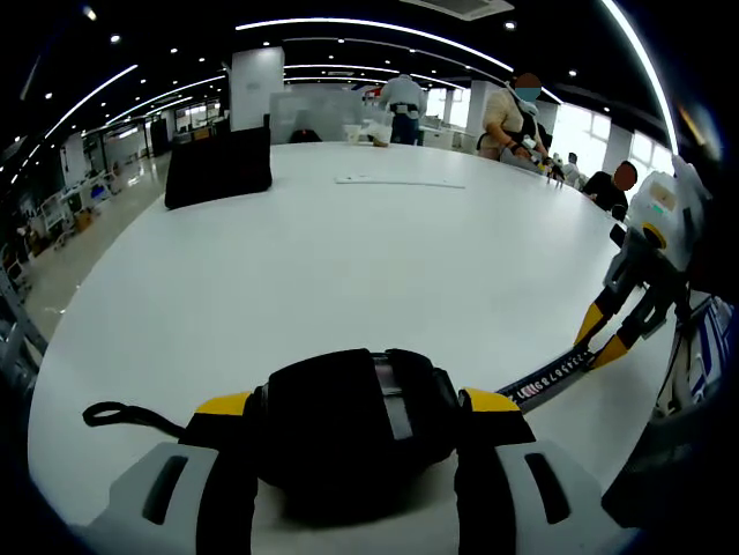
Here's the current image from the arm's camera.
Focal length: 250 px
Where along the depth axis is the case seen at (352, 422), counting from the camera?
5.9 cm
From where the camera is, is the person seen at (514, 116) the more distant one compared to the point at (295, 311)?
yes
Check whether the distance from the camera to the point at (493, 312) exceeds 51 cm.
no
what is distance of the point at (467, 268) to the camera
26.9 cm
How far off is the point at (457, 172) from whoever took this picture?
66.1 cm
